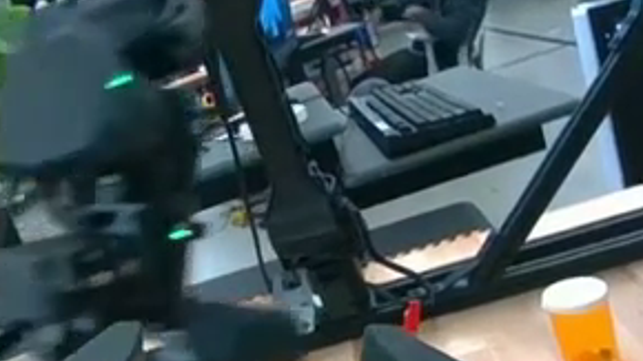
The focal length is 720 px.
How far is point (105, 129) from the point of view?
0.312m

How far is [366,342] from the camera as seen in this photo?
0.346 ft

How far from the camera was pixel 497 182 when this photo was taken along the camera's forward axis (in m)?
1.108

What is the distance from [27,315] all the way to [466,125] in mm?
867

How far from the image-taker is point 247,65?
2.123 feet

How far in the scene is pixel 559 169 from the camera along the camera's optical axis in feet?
2.413

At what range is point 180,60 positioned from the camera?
14.84 inches

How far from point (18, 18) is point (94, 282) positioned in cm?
35.0

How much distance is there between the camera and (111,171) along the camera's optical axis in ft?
1.048

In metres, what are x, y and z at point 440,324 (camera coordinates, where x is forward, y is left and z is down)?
(0.730, -0.112, 0.143)

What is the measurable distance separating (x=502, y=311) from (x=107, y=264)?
49.0cm

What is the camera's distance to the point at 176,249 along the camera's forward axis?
357mm

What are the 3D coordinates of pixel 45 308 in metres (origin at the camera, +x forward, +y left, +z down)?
(0.313, 0.128, 0.059)

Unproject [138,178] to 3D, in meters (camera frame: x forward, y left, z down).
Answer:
(0.332, 0.087, -0.001)

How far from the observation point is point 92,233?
1.045 feet
